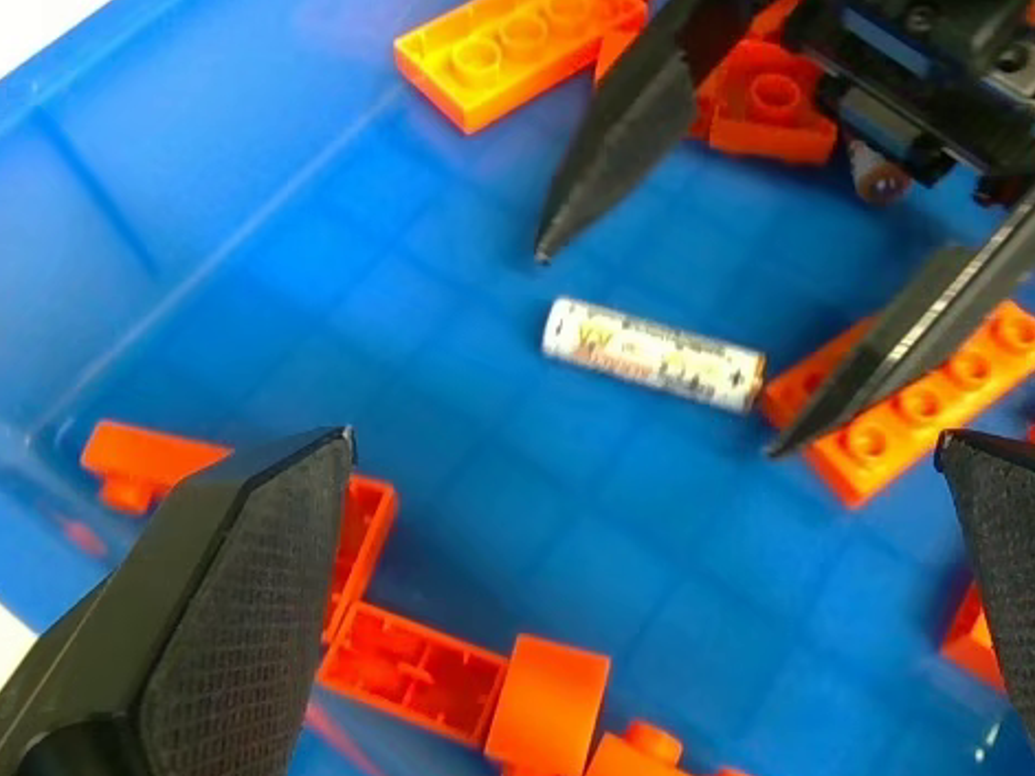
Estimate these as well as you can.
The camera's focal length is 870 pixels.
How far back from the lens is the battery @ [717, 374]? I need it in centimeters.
Approx. 19 centimeters.

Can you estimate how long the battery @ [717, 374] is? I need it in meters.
Approx. 0.05 meters.

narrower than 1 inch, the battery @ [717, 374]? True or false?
True.

